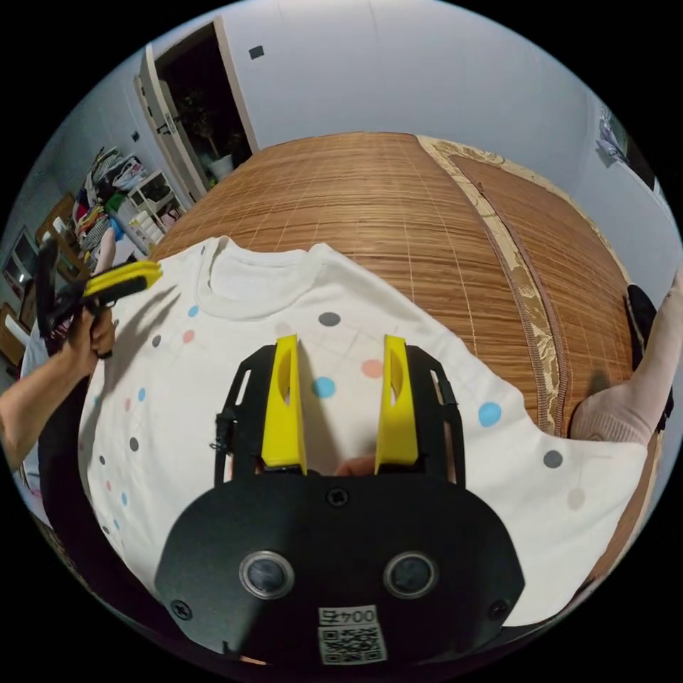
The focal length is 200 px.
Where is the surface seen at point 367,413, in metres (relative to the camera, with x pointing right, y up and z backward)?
(0.020, -0.058, -0.170)

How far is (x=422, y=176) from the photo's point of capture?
1.292 feet

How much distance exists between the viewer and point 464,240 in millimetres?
268

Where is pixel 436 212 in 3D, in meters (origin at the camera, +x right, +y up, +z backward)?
(0.176, 0.256, -0.307)

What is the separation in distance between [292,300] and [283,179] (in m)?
0.513

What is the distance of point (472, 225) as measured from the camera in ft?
0.937

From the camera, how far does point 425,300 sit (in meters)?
0.226

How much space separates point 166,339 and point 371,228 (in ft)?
1.252

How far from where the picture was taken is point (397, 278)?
0.244 meters

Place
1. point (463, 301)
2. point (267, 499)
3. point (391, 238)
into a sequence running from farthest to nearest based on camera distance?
point (391, 238)
point (463, 301)
point (267, 499)

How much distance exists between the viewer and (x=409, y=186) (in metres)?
0.364

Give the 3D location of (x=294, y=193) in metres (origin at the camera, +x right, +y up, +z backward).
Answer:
(-0.120, 0.373, -0.397)

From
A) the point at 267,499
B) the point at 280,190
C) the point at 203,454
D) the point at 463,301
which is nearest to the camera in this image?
the point at 267,499

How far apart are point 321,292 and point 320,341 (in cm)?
6.7

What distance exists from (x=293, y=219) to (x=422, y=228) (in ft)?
0.787

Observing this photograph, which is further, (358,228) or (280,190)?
(280,190)

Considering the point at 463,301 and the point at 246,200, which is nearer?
the point at 463,301

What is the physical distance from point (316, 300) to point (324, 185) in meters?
0.382

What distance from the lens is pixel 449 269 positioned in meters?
0.244

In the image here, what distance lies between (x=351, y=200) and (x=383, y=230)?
0.134 metres

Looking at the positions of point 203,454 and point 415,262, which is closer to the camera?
point 203,454

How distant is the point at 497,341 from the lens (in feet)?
0.637

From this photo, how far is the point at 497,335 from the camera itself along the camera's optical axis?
0.197 metres
